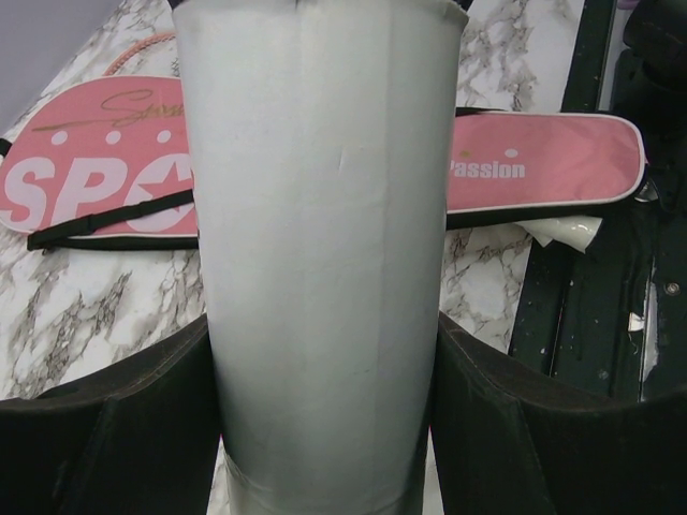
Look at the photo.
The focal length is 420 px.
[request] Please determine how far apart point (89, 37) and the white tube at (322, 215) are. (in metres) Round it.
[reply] Approximately 0.80 metres.
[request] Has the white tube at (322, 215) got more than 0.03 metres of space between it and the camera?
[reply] Yes.
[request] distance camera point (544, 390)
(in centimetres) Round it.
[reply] Approximately 8 centimetres.
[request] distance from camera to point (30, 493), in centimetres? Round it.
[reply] Approximately 6 centimetres.
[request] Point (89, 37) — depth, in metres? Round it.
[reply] Approximately 0.67 metres.
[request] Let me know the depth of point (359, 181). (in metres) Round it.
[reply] Approximately 0.08 metres.
